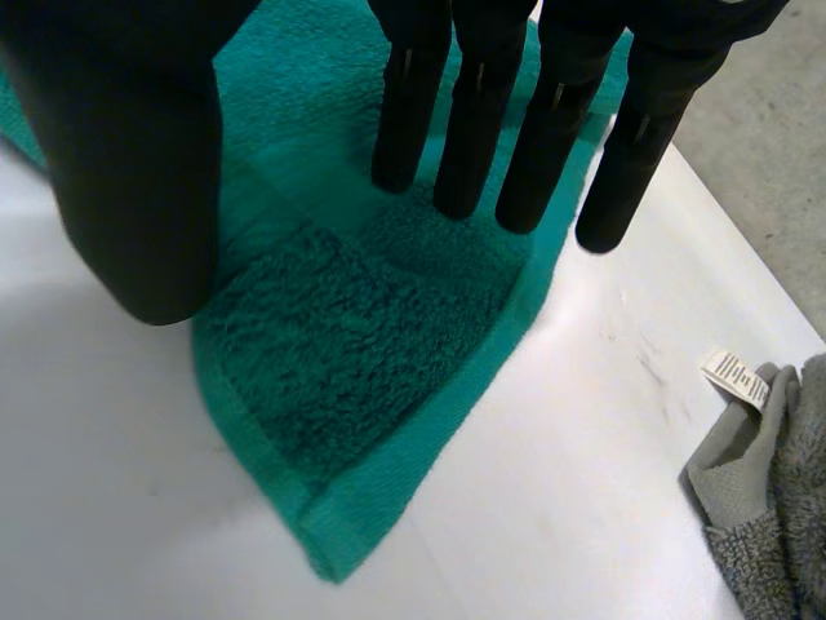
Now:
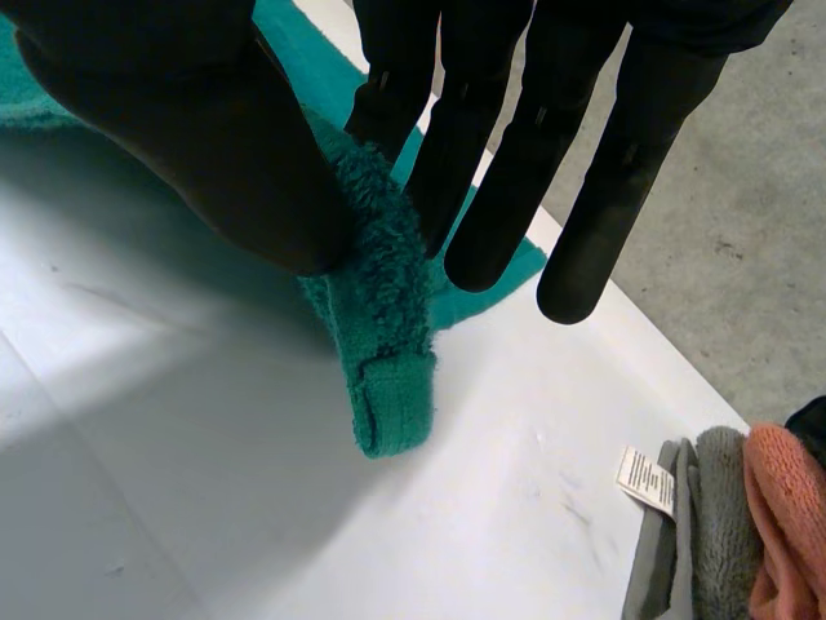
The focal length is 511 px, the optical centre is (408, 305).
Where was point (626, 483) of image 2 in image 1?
[712, 371]
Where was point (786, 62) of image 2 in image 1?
out of view
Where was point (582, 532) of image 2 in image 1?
[655, 388]
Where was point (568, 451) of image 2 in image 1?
[653, 321]
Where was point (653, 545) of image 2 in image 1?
[732, 429]
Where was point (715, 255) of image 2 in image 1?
out of view
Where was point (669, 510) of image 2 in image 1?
[757, 405]
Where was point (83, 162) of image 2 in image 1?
out of view
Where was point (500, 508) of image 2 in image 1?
[570, 330]
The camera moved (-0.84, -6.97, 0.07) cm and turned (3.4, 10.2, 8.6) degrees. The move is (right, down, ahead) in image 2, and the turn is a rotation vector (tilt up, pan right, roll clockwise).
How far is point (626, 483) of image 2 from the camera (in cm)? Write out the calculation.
Match in image 1: (712, 371)
Lens distortion: small
Corrected for the turn = (712, 371) rotated by (-3.4, -10.2, -8.6) degrees = (609, 359)
Shift in y = 359 − 483 = -124 px
Pixels from centre = 359 − 305 = 54 px
Depth = (focal length × move down − pixels from centre × move ahead) / shift = (511 × (-6.97) − 54 × 0.07) / (-124) = (-3561.67 − 3.78) / (-124) = -3565.45 / (-124) = 28.8 cm
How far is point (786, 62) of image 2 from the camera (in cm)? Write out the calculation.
Match in image 1: out of view, so can't triangulate
Depth ≈ 45.2 cm
